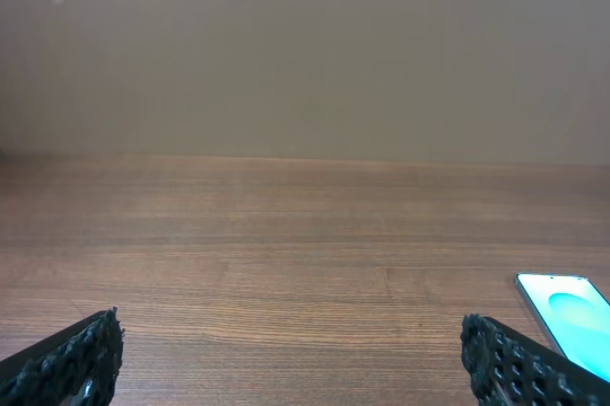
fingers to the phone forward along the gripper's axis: 15.3 cm
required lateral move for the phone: right
